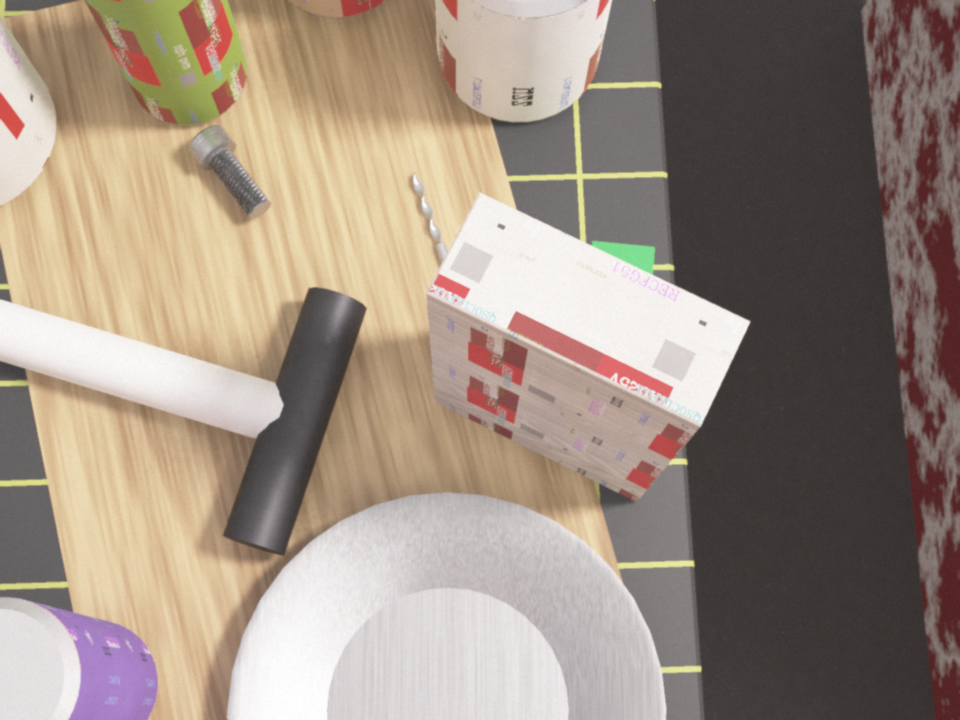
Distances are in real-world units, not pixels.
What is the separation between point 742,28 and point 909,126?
0.23 m

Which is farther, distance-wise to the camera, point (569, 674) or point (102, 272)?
point (102, 272)

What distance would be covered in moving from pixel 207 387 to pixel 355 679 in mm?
134

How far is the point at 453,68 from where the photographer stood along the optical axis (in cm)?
63.4

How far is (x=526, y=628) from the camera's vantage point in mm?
603

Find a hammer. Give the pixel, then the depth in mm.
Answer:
(216, 396), 603 mm

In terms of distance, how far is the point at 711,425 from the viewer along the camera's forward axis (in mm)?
1452

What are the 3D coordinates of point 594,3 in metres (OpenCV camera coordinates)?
(0.044, -0.138, 0.567)

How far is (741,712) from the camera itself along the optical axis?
1.39 meters

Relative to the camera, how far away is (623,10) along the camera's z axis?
0.67m

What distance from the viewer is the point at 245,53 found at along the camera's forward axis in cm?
66.6

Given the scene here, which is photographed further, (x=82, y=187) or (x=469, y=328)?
(x=82, y=187)

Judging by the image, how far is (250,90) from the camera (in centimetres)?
66.2

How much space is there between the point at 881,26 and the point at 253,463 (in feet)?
3.58

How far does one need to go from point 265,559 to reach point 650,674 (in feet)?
0.55

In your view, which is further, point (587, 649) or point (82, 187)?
point (82, 187)

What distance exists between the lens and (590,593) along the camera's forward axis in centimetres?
59.7

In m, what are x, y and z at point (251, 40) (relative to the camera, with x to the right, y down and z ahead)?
(-0.104, -0.146, 0.667)
